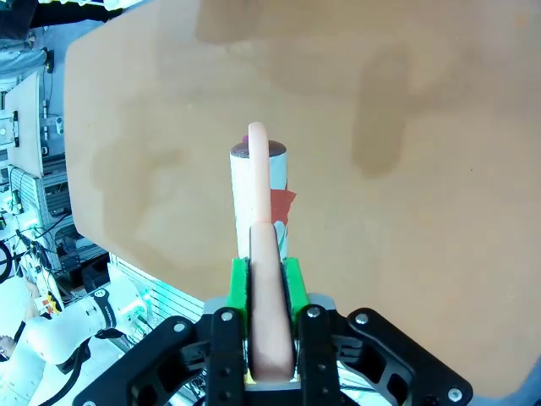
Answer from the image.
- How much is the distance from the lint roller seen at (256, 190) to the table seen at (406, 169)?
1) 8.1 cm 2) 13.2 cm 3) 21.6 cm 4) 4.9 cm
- 3
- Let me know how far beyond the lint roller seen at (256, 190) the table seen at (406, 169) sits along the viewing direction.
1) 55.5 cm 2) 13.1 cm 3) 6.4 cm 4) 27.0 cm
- 2
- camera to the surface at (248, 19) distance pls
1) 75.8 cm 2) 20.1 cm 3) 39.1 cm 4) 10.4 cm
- 3
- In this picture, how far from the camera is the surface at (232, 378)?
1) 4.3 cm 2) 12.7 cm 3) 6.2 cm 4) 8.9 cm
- 4
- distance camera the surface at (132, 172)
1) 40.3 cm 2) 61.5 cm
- 2
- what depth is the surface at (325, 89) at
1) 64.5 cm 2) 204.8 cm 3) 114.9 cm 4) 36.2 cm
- 4
